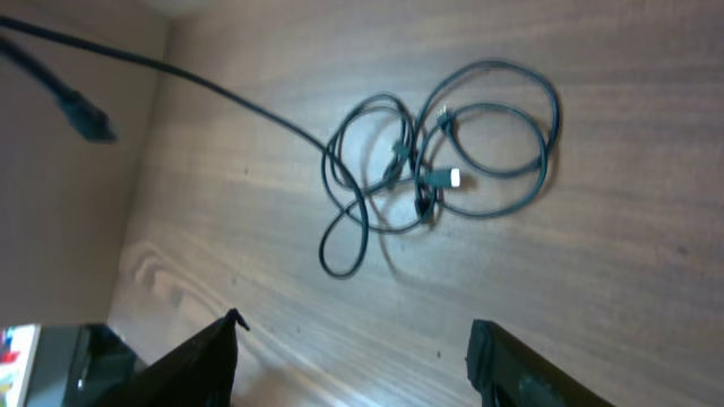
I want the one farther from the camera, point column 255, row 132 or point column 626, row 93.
point column 255, row 132
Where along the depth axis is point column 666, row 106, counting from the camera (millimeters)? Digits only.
300
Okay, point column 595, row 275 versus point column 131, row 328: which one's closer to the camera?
point column 595, row 275
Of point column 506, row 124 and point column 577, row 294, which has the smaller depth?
point column 577, row 294
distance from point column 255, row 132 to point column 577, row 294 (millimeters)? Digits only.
534
